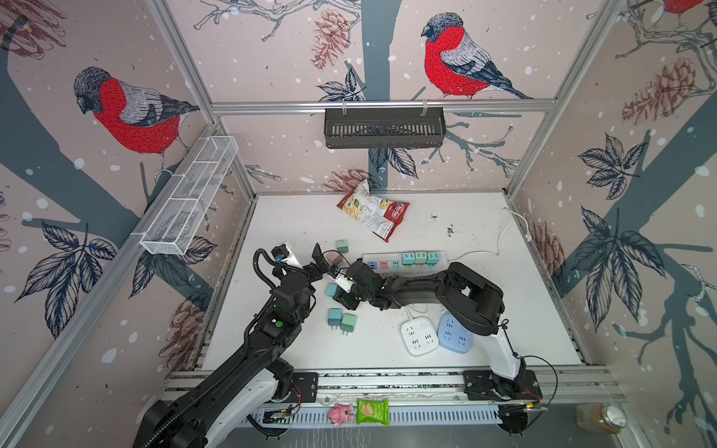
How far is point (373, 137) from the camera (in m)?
1.068
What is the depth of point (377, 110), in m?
0.935
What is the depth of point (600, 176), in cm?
75.7
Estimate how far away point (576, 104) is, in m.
0.905
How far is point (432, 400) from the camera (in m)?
0.733
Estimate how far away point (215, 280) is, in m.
1.006
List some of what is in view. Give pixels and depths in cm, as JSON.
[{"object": "green plug adapter front", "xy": [348, 321], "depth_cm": 84.9}, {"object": "white wire mesh shelf", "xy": [211, 156], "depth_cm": 92.1}, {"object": "green snack packet", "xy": [367, 411], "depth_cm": 69.8}, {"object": "red white chips bag", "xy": [383, 217], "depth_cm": 108.5}, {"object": "power strip white cable", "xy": [528, 236], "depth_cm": 111.4}, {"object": "pink toy pig", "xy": [340, 414], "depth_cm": 69.0}]
